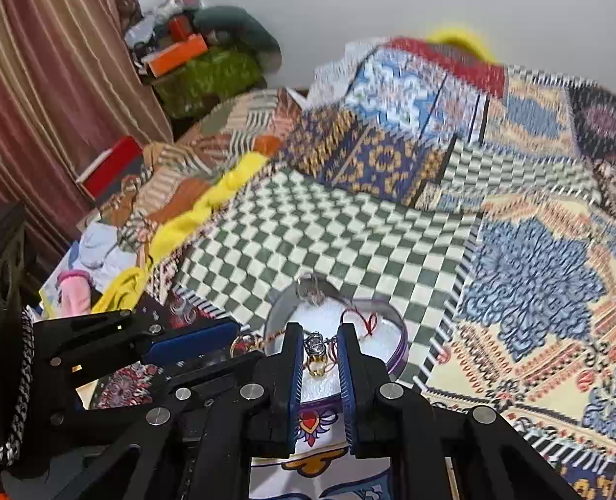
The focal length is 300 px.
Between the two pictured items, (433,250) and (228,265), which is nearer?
(433,250)

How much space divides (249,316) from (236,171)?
12.70 inches

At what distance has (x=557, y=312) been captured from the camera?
0.526 ft

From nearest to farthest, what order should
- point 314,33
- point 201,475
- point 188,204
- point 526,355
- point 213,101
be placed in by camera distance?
point 201,475 < point 526,355 < point 188,204 < point 213,101 < point 314,33

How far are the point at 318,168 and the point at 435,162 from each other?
15.0 cm

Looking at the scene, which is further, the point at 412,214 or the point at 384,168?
the point at 384,168

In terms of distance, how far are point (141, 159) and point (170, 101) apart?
0.685 metres

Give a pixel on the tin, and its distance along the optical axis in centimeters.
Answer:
[400,337], 18.2 centimeters

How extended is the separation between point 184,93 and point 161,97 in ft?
0.712

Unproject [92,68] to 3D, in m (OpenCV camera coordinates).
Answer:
(-1.182, -1.004, 1.117)

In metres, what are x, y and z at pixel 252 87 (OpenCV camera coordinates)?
(-0.316, -0.924, 1.528)

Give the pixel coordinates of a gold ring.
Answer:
(316, 369)

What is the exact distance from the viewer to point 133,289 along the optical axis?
53.6 centimetres

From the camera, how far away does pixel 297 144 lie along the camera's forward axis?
432 mm

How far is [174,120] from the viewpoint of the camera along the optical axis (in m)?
1.531

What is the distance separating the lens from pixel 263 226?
0.998ft

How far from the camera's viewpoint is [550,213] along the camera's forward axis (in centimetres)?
22.2

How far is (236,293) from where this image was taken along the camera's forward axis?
0.904ft

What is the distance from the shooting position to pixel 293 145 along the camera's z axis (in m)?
0.437

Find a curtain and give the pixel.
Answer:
(31, 81)
